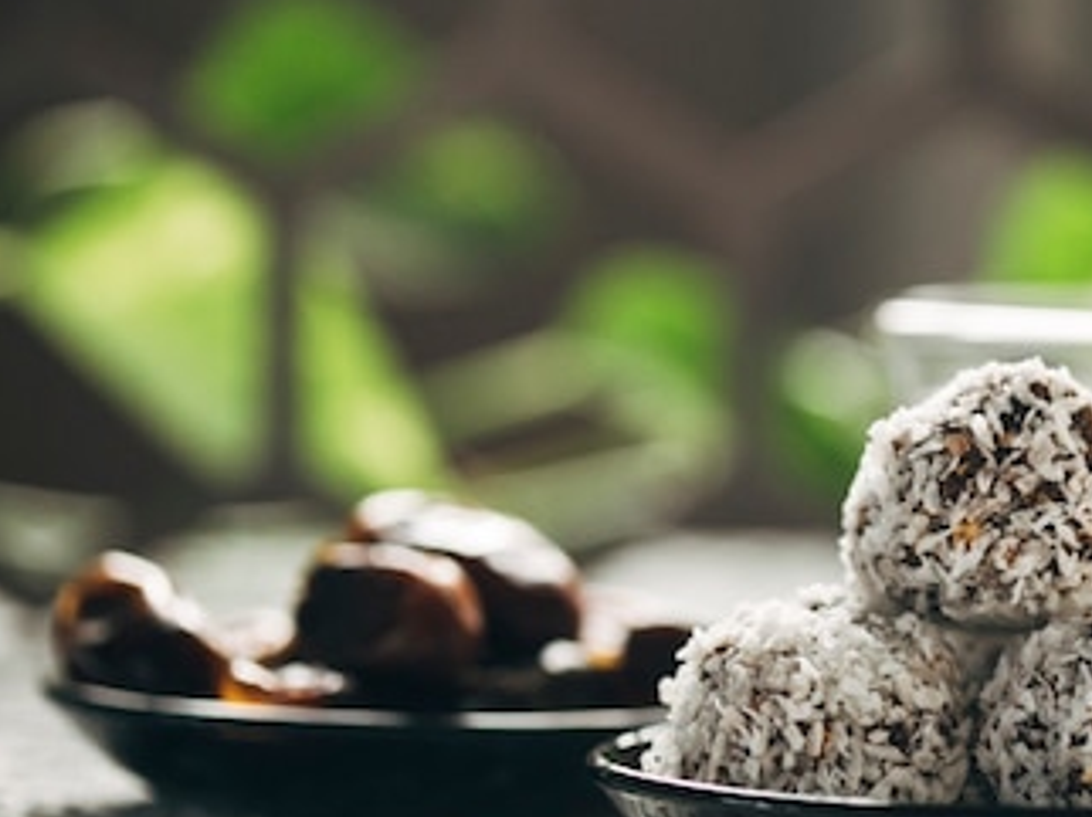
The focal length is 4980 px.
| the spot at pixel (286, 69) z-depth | 1014 millimetres |
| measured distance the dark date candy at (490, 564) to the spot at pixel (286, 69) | 364 millimetres |
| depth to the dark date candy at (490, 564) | 668 millimetres |
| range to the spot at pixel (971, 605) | 589 millimetres |
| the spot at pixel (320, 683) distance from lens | 658 millimetres |
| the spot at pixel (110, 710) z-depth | 649 millimetres |
